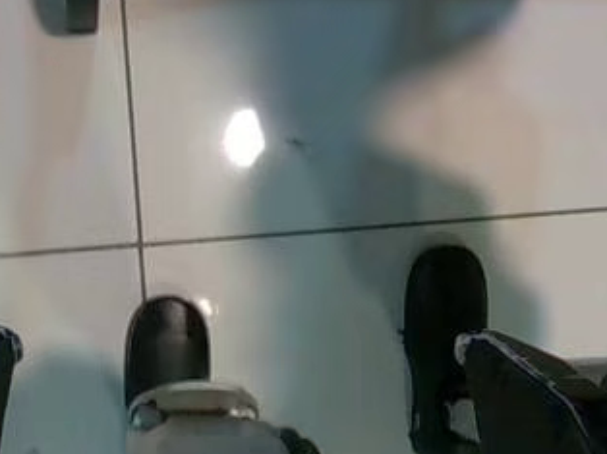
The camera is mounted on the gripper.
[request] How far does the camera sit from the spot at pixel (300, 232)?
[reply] Around 645 millimeters.
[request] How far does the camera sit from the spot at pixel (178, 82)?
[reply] Around 619 millimeters.
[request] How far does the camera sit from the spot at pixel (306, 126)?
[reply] Around 646 millimeters.
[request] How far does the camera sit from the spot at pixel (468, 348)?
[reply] Around 124 millimeters.
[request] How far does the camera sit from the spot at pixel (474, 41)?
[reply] Around 679 millimeters.
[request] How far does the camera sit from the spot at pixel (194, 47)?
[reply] Around 622 millimeters.
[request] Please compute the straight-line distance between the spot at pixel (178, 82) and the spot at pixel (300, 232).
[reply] They're about 156 millimeters apart.
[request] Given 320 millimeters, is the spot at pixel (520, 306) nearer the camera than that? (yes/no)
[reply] no
